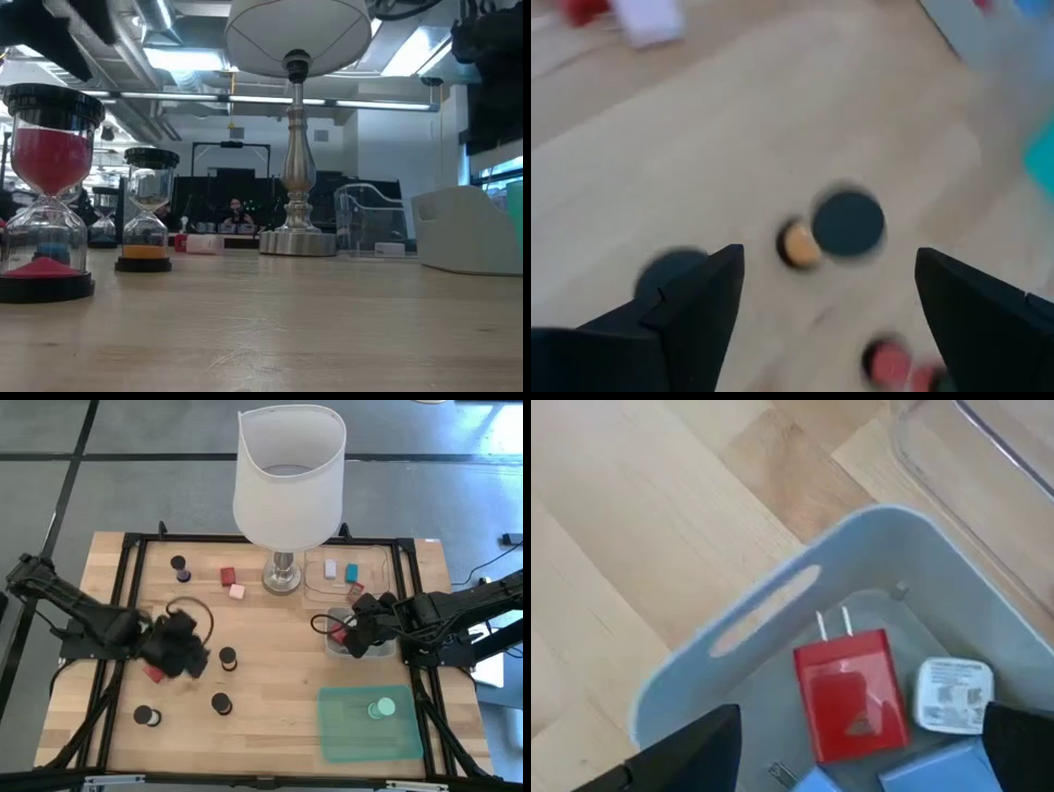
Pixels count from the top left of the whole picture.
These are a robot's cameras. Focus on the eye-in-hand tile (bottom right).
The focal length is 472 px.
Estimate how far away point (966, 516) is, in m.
0.263
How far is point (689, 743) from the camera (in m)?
0.082
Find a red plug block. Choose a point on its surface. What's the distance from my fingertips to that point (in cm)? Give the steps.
Where the fingertips would meet: pixel (870, 725), depth ≈ 10.9 cm
Red plug block: pixel (848, 698), depth ≈ 21.7 cm
Forward = object depth − fingertip depth = 21.7 − 10.9 = 10.8 cm
Right of the fingertips ≈ 0.0 cm
Down from the fingertips ≈ 0.6 cm
Distance = √(forward² + right² + down²) = √(10.8² + 0.0² + 0.6²) = 10.8 cm
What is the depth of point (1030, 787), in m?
0.089
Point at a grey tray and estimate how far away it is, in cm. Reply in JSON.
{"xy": [710, 661], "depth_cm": 19.3}
